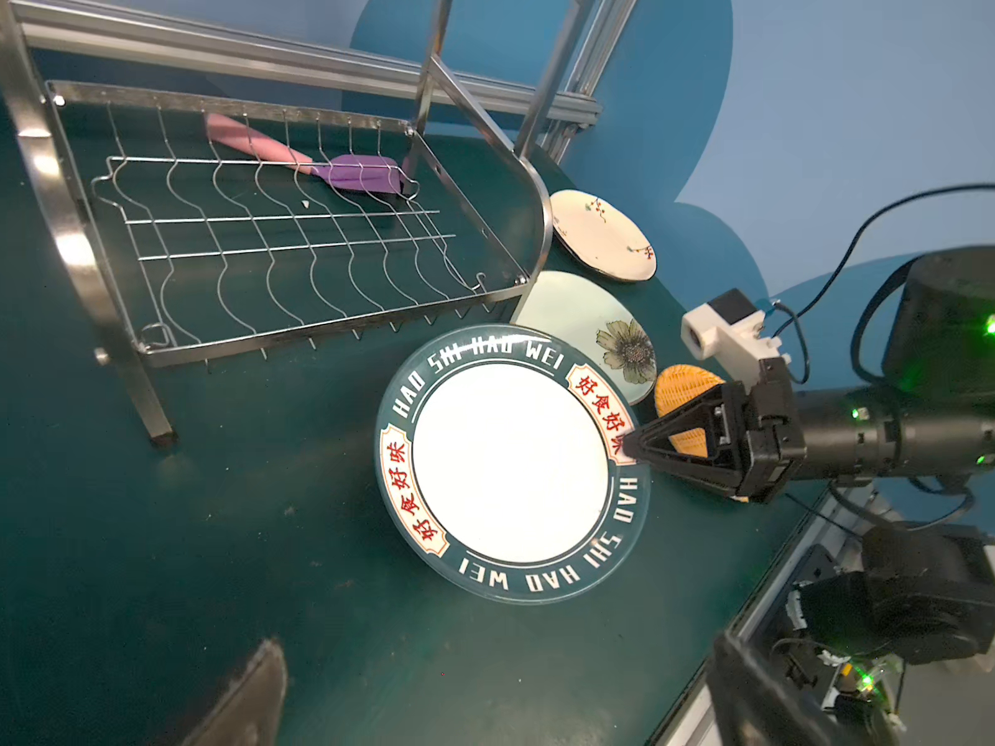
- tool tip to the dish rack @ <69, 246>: 9.4 inches
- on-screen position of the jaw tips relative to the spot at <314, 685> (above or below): above
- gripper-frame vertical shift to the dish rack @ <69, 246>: up by 2.6 inches
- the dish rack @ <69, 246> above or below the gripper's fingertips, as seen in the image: above
